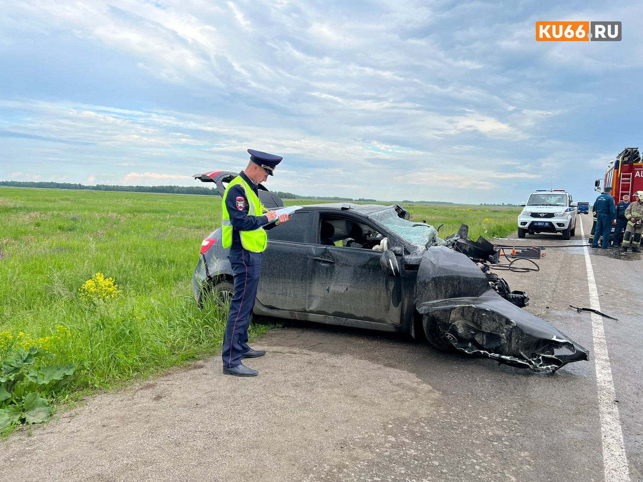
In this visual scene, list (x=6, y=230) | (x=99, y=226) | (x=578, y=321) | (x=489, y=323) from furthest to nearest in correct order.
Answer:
(x=99, y=226) > (x=6, y=230) > (x=578, y=321) > (x=489, y=323)

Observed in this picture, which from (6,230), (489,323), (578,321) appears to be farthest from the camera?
(6,230)

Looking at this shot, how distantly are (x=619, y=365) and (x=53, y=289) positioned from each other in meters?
7.78

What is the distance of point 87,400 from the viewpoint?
3639 millimetres

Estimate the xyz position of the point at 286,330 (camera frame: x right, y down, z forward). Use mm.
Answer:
(-425, 1104, 5445)

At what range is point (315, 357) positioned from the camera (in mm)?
4516

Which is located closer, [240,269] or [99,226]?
[240,269]

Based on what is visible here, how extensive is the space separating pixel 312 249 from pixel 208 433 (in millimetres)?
2501

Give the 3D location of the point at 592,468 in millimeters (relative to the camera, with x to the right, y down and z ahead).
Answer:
(1658, 1395, 2703)

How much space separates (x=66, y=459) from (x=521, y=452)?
2.89 m

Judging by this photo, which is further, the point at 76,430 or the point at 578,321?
the point at 578,321

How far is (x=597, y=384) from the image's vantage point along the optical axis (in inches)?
155

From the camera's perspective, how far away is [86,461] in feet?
8.96

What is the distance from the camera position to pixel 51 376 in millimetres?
3738

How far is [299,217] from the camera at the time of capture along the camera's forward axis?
5.37 meters

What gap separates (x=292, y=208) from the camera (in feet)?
14.1

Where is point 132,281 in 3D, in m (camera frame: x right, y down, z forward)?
(-3.50, 0.75, 8.19)

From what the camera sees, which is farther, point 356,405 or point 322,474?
point 356,405

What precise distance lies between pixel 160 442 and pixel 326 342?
235cm

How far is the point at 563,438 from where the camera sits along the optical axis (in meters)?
3.05

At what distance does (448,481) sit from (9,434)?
2941 millimetres

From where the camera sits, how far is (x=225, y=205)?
13.0 feet

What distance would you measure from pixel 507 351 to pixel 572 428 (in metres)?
0.93
